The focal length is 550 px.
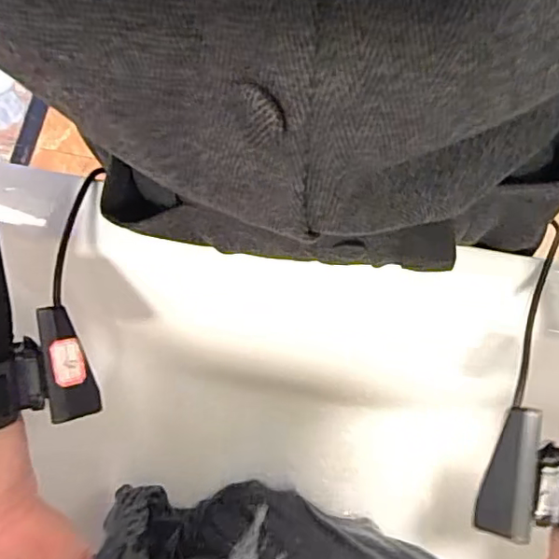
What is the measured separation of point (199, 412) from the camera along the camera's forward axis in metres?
0.53

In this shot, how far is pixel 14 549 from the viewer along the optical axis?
31.9cm

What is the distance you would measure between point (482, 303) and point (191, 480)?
1.024 ft

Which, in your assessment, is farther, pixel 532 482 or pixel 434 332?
pixel 434 332

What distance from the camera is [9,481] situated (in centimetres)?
32.3

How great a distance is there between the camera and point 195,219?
1.085ft

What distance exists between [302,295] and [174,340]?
5.14 inches

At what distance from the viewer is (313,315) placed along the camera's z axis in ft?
1.55

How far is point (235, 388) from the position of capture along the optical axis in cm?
53.1

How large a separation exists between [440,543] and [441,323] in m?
0.20

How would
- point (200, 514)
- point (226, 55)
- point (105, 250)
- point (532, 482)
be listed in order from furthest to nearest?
point (200, 514), point (105, 250), point (532, 482), point (226, 55)

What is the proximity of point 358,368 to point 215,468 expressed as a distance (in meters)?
0.17

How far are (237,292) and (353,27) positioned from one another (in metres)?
0.34

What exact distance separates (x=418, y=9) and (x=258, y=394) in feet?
1.45

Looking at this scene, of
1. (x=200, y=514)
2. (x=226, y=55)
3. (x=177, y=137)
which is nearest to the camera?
(x=226, y=55)

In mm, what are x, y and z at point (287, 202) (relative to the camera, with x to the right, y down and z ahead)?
(4, -25, 177)

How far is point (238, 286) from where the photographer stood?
464 mm

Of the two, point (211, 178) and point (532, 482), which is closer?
point (211, 178)

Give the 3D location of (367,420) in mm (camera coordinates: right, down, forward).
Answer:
(87, 136, 525)

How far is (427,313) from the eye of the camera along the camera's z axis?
43.0 cm

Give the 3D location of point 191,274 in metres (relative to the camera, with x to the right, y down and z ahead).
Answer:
(-0.069, -0.004, 0.455)

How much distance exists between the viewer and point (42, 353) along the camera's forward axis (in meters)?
0.34
